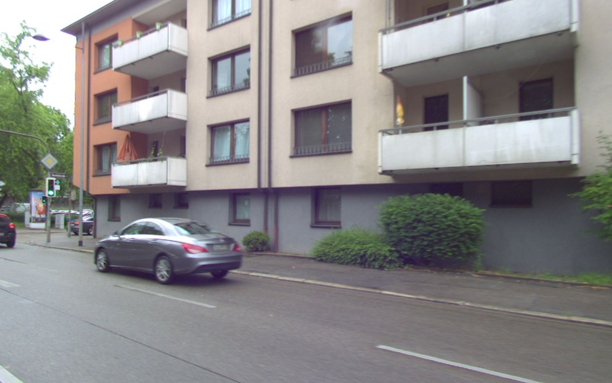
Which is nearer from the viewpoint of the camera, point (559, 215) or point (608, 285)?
point (608, 285)

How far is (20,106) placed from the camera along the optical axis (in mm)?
33633

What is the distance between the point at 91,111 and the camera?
21874mm

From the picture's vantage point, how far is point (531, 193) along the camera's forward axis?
36.6 ft

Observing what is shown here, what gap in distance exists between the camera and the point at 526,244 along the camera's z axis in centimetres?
1086

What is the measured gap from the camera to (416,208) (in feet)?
35.6

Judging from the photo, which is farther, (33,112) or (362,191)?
(33,112)

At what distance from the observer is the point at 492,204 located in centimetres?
1134

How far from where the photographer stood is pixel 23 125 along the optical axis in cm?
3432

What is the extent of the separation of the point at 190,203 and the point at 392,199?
9092 millimetres

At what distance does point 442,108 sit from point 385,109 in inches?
69.6

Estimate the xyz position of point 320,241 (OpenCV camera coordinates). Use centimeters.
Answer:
(46, 165, 1403)

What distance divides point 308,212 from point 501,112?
6.46 meters

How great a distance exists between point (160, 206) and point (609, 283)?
16943mm

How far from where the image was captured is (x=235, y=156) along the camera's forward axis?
1637cm

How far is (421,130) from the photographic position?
13008 mm

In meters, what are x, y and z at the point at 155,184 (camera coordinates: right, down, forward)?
(-6.42, -0.31, 17.06)

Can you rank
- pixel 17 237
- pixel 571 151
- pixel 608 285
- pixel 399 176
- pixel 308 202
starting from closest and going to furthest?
pixel 608 285 < pixel 571 151 < pixel 399 176 < pixel 308 202 < pixel 17 237

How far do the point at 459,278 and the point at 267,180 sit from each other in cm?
748

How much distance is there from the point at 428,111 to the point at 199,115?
9128 millimetres

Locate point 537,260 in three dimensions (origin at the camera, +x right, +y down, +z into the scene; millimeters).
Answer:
(5656, 1655, 10715)

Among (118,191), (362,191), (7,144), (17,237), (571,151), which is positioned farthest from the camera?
(7,144)
